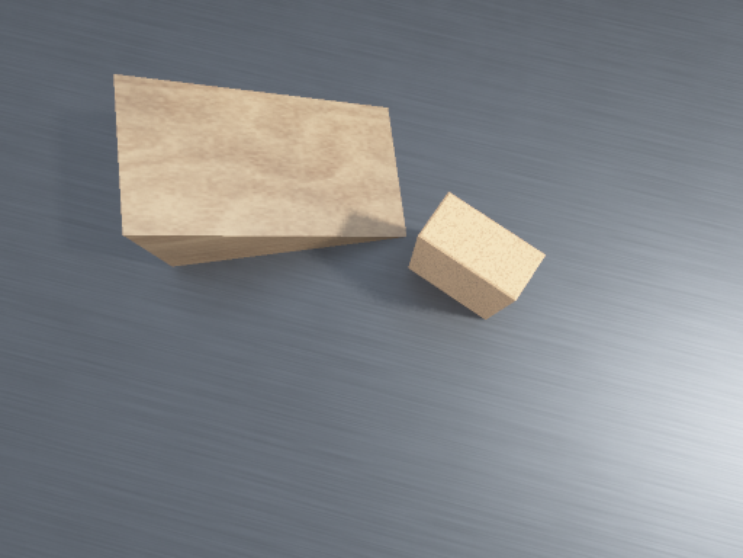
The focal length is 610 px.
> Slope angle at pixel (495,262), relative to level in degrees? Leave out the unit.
0
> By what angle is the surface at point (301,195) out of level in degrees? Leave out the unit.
28
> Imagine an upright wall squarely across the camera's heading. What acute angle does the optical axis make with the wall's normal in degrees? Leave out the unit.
79
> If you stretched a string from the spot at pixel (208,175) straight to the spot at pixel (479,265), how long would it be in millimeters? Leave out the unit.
121
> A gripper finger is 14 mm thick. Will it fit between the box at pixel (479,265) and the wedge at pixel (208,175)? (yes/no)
no
